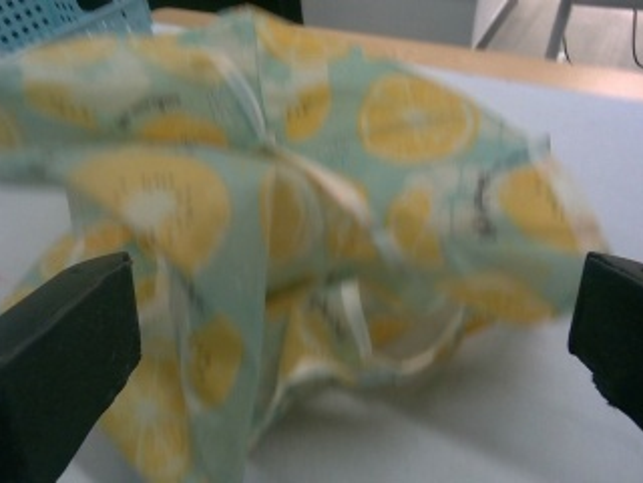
Prompt: In terms of depth, which comes first from the camera: the spot at (101, 290) or the spot at (525, 459)?
[a] the spot at (525, 459) [b] the spot at (101, 290)
Response: b

Prompt: How far off is the spot at (374, 391) from whoever took this picture?
[a] 224 mm [b] 480 mm
Response: a

Prompt: Please compute the straight-line distance between the spot at (559, 403) and the spot at (525, 459).
[a] 35 mm [b] 17 mm
Response: a

